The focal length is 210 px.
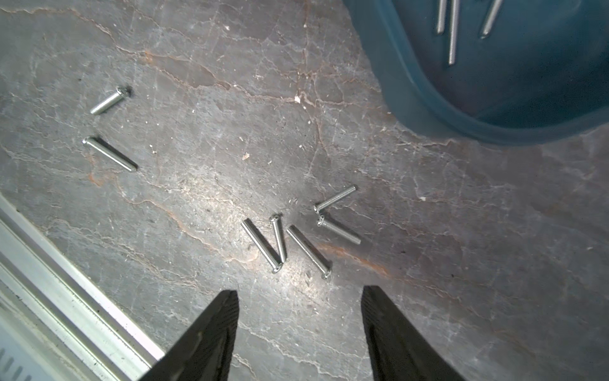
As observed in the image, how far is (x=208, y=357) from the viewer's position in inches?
2.87

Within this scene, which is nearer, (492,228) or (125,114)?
(492,228)

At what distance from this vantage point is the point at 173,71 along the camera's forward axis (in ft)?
0.54

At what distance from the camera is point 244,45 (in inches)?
6.24

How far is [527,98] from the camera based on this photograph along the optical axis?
0.449 ft

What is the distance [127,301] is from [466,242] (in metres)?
0.27

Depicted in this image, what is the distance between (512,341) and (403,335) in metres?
0.16

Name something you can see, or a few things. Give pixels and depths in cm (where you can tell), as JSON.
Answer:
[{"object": "desktop", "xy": [198, 164], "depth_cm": 16.6}, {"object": "storage box", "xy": [412, 109]}]

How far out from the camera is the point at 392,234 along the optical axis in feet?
0.51

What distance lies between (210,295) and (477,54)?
0.827 feet

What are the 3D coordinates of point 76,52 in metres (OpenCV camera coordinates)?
(-0.180, -0.099, 0.171)

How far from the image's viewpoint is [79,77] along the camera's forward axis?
172mm

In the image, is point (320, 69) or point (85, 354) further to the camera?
point (85, 354)

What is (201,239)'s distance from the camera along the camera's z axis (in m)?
0.17

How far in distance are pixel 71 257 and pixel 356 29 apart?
0.29 m

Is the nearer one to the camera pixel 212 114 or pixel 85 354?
pixel 212 114

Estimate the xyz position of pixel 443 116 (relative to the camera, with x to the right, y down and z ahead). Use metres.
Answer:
(0.057, -0.025, 0.085)

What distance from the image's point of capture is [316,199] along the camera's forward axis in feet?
0.52
